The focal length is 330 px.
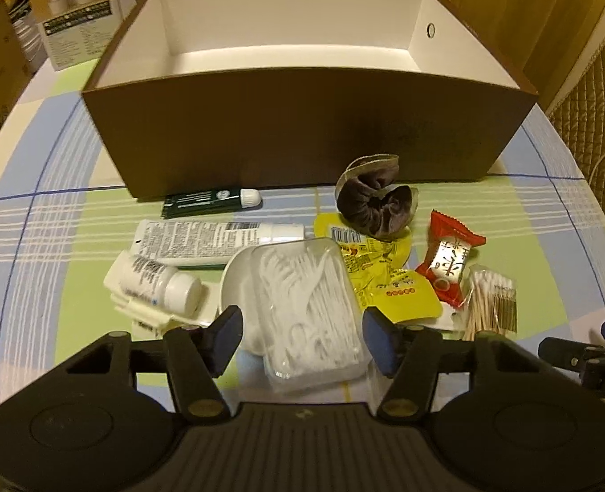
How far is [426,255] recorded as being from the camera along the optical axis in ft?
0.797

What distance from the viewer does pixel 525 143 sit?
0.340 m

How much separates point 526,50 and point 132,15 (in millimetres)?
882

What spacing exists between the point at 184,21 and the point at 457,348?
0.431 metres

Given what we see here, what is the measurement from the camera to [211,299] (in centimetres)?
19.9

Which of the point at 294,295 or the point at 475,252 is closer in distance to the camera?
the point at 294,295

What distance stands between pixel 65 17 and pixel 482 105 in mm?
511

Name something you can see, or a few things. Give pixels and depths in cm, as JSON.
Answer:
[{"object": "yellow packet", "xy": [381, 278], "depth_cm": 21.6}, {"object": "white product box", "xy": [74, 33], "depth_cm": 31.0}, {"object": "white bottle", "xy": [159, 282], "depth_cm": 17.8}, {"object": "dark scrunchie", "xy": [375, 204], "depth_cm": 24.1}, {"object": "green tube", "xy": [212, 203], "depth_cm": 25.7}, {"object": "brown box", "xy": [310, 126], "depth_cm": 21.6}]

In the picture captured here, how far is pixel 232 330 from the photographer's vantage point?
0.407 ft

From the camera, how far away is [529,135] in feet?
1.144

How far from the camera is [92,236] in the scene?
0.243 metres

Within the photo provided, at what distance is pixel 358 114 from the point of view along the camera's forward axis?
0.686 feet

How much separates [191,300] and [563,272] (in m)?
0.333

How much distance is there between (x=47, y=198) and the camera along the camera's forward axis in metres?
0.255

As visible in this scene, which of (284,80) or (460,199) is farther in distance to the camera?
(460,199)

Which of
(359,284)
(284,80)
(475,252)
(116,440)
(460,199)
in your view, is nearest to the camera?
(116,440)

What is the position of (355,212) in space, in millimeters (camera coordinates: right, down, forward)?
(39, -24, 239)

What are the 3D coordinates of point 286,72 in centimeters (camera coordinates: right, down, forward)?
(-1.0, -9.9, 17.3)
